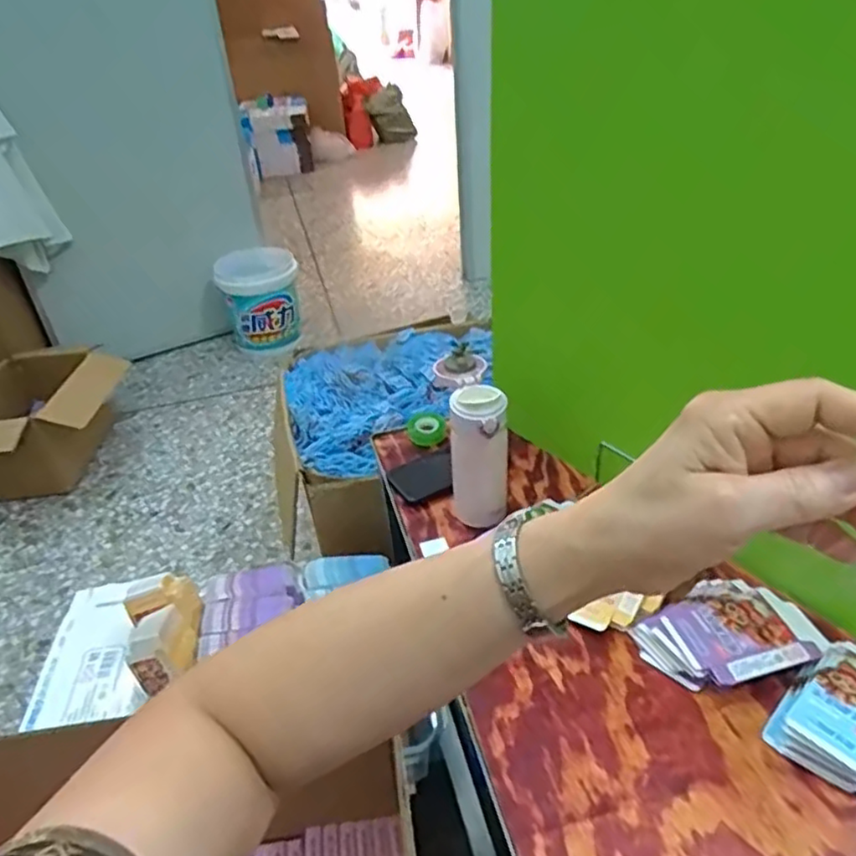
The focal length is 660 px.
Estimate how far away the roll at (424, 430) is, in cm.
97.8
